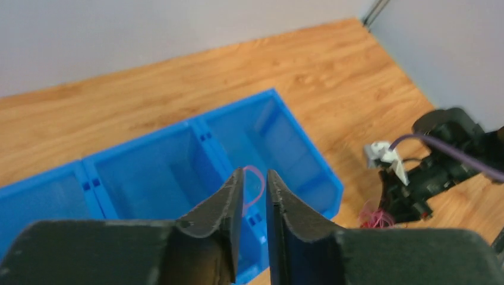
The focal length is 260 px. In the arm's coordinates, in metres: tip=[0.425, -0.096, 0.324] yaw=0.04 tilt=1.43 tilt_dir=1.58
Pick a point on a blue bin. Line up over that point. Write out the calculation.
Blue bin: pixel (51, 196)
Where the gripper would land: (210, 251)
Offset right in the picture ~ -0.208 m
Offset up in the picture ~ 0.043 m
Picture right, in the arm's axes = (cos(yaw), sin(yaw)) = (cos(0.04), sin(0.04)) = (0.999, 0.040)
Picture up, in the arm's axes = (-sin(yaw), cos(yaw)) = (-0.040, 0.999)
Move = offset right * picture right + offset up * picture up = -0.208 * (0.999, 0.040) + 0.043 * (-0.040, 0.999) = (-0.210, 0.035) m
Target = tip + move = (0.425, -0.096) + (-0.210, 0.035) = (0.215, -0.061) m
Length of the move = sqrt((-0.210)**2 + 0.035**2) = 0.213 m
Lined up to begin with (within 0.02 m)? 0.213 >= 0.02, so no
